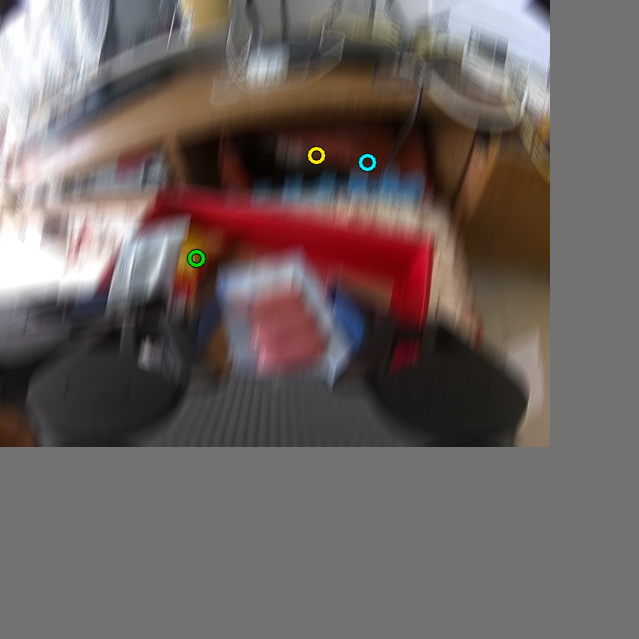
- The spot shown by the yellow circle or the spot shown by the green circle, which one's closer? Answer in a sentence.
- The spot shown by the green circle is closer to the camera.
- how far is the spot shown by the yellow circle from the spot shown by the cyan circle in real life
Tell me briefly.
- About 8.5 centimeters.
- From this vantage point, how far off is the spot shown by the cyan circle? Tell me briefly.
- Close to 32.5 centimeters.
